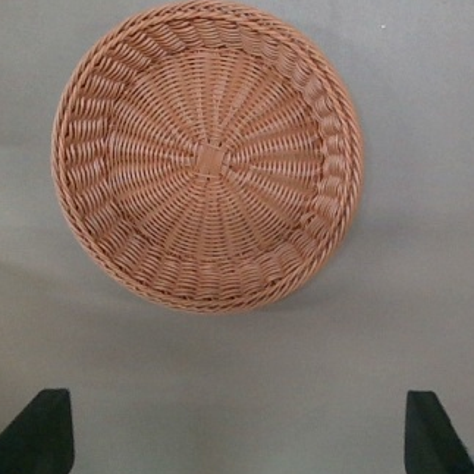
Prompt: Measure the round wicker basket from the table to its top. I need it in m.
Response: 0.056

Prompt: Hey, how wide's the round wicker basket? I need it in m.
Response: 0.288

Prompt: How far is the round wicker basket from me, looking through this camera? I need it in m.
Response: 0.569

